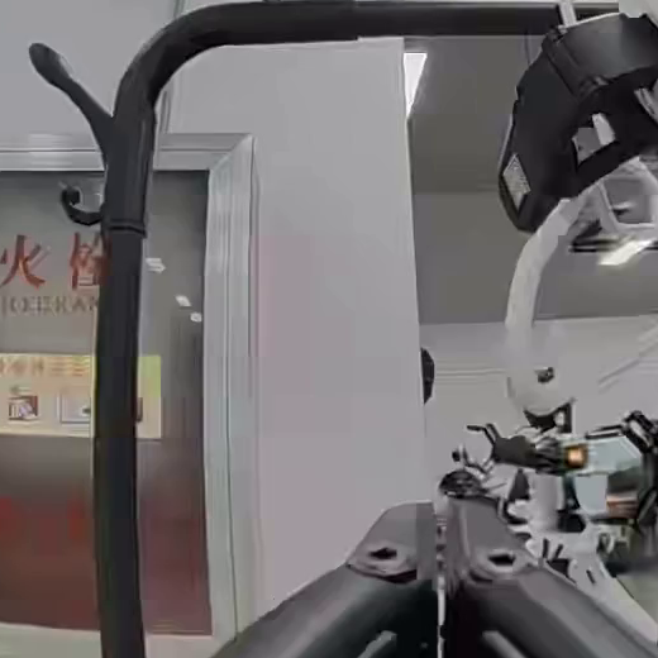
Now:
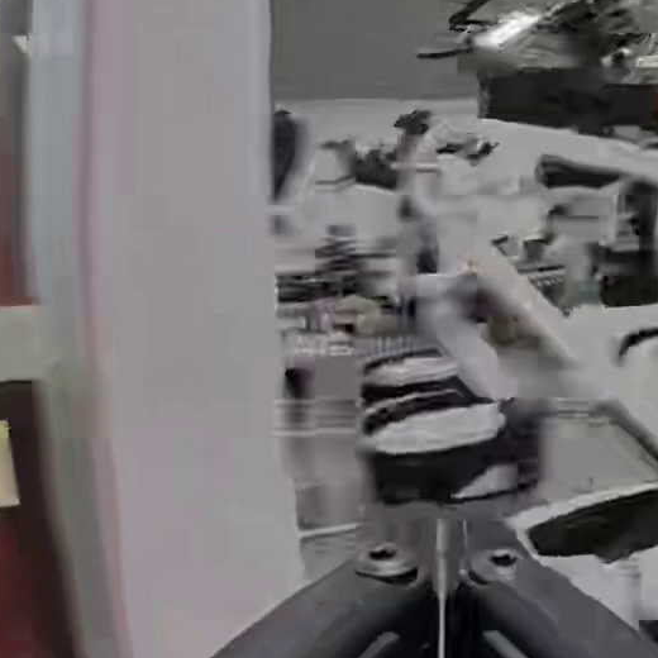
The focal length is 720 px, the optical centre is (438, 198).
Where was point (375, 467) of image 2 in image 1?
out of view
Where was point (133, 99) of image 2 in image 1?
[297, 423]
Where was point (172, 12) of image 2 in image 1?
[331, 337]
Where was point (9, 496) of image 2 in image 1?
out of view
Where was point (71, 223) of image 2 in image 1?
[248, 560]
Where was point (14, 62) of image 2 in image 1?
[187, 407]
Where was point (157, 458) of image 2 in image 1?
out of view
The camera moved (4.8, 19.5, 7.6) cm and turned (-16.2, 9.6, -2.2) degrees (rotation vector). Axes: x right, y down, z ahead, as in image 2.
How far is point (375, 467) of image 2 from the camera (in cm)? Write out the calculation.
Same point in image 1: out of view, so can't triangulate
Depth ≈ 249.0 cm
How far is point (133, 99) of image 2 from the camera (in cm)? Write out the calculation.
Same point in image 1: (297, 423)
Lens distortion: too large to triangulate
Depth ≈ 108.7 cm
